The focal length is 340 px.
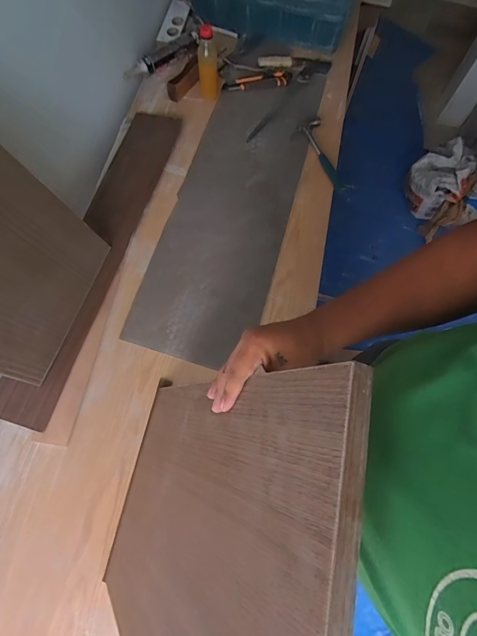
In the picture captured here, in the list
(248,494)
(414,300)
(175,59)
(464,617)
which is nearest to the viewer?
(464,617)

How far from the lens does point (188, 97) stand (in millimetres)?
998

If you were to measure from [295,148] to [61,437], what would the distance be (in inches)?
35.49

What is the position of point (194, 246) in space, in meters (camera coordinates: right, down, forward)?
(-0.106, -0.173, 0.832)

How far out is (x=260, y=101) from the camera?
99.4 centimetres

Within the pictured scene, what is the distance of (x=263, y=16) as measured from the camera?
1034 mm

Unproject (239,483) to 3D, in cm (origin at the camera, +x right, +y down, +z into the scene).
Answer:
(0.1, 15.9, 33.0)

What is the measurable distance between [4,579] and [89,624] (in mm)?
174

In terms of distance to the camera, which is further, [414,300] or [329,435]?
[414,300]

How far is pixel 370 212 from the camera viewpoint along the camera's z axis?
5.135 feet

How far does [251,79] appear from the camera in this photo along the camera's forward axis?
3.359ft

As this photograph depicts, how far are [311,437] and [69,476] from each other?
1.958ft

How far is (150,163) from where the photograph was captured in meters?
0.92

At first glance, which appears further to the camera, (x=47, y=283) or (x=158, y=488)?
(x=47, y=283)

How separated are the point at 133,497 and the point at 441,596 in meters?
0.55

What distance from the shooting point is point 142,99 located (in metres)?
1.01

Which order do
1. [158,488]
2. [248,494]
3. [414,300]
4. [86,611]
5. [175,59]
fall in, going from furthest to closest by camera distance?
[175,59] → [86,611] → [158,488] → [414,300] → [248,494]

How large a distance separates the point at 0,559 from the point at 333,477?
0.70 metres

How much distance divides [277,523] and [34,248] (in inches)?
24.78

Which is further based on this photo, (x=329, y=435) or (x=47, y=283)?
(x=47, y=283)

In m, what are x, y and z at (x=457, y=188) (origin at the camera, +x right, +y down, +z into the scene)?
(0.913, -0.542, 1.438)

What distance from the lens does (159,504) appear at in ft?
1.62

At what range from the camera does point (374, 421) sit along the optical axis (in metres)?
0.30
